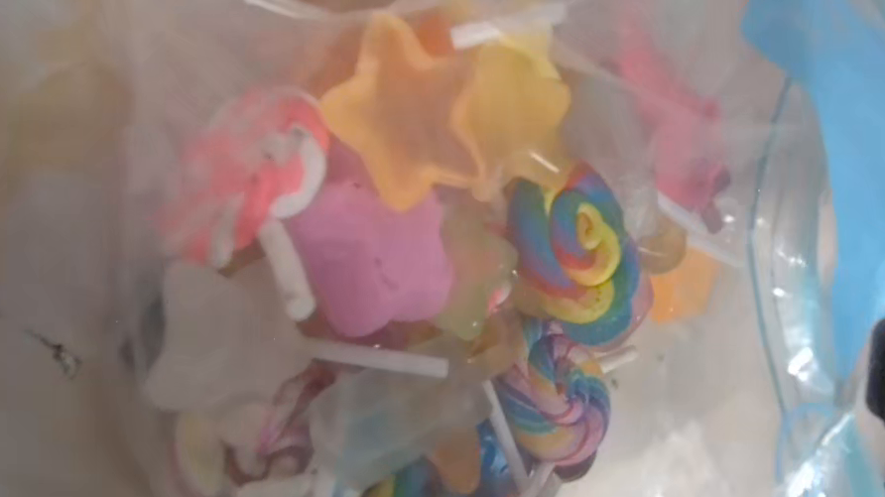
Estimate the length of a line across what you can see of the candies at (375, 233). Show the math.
Real size ≈ 2.1 cm
Endpoints: (298, 253), (443, 217)
Size in pixels = √((443 − 298)² + (253 − 217)²) = 149 px
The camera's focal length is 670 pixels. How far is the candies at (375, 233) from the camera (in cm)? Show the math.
Depth = focal length × real size / size in pixels = 670 × 2.1 / 149 = 9.4 cm
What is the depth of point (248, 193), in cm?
8.6
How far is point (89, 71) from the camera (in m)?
0.080
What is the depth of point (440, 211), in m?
0.097
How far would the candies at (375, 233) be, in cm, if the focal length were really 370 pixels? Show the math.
Depth = focal length × real size / size in pixels = 370 × 2.1 / 149 = 5.2 cm
